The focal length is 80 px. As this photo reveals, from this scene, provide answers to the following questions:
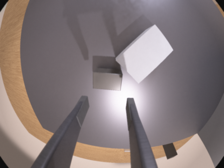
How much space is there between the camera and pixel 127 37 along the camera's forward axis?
5.51 inches

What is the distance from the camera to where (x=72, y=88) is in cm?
18.8

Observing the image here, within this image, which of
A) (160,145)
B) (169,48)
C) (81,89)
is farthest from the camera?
(160,145)

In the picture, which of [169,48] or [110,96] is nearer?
[169,48]

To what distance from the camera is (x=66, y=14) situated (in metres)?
0.12

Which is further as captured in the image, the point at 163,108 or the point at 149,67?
the point at 163,108

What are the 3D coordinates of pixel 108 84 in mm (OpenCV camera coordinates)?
(-6, 2, 142)

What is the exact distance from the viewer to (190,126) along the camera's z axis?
10.48 inches

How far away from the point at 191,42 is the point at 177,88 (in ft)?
0.45

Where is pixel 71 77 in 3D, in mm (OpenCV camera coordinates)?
(-95, -14, 177)

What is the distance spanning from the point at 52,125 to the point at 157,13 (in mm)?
520

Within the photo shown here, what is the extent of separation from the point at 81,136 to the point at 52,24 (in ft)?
1.28

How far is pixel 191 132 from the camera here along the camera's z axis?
306 mm

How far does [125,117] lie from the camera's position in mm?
219

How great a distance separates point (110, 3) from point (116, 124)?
12.34 inches

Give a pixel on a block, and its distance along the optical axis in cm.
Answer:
(107, 79), 13.8 cm

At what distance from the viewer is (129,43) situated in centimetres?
14.4

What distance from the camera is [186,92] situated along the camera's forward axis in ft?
0.60
